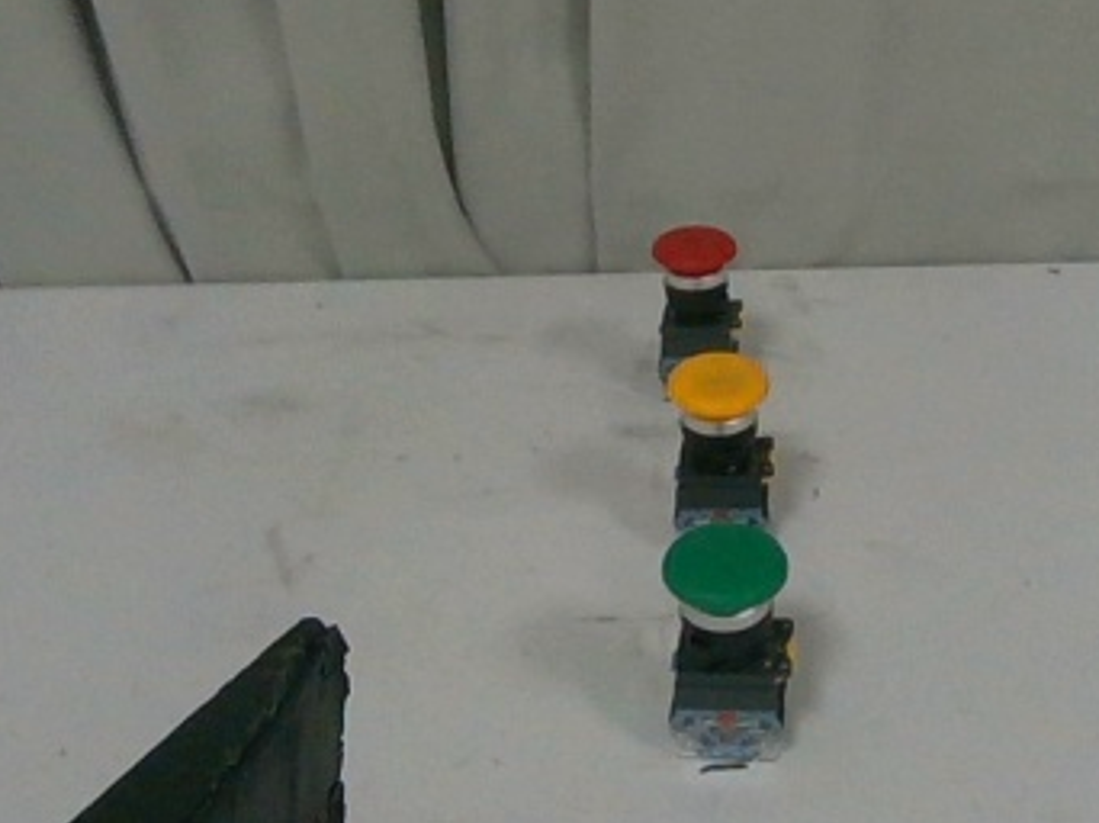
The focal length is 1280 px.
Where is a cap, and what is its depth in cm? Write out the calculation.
Pixel: (721, 570)
Edges: (663, 570), (785, 570)
Apparent span = 785 - 663 = 122 px
Actual span ≈ 3.7 cm
Distance from the camera = focal length · actual span / apparent span = 1280 · 3.7 / 122 = 38.8 cm
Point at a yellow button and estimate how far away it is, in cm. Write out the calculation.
Pixel: (714, 387)
Edges: (670, 385), (769, 385)
Apparent span = 769 - 670 = 99 px
Actual span ≈ 3.7 cm
Distance from the camera = focal length · actual span / apparent span = 1280 · 3.7 / 99 = 47.8 cm
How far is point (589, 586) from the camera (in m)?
0.493
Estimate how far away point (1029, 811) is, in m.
0.398
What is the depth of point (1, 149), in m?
0.660
